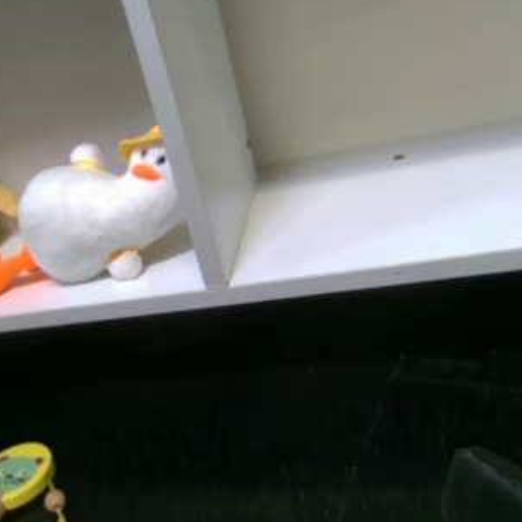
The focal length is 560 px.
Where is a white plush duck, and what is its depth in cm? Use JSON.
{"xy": [93, 212], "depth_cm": 30.8}
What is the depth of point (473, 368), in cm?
29.6
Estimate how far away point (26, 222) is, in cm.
32.5
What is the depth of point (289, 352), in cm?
35.1
